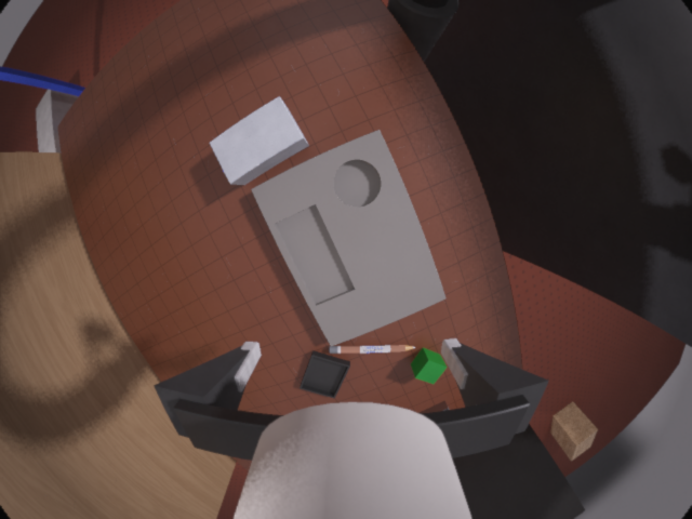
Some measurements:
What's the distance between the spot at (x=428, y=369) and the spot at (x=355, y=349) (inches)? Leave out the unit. 3.9
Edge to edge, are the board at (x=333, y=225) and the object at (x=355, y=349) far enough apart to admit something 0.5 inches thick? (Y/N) N
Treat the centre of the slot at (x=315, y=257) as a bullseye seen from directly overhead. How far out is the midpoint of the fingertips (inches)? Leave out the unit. 1.4
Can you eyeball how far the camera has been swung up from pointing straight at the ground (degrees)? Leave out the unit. 14
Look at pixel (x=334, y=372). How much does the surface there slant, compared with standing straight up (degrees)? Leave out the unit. 90
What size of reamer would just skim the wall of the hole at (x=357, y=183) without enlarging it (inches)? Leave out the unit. 2.0
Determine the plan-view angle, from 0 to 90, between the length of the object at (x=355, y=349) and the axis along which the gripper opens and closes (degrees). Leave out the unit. 1
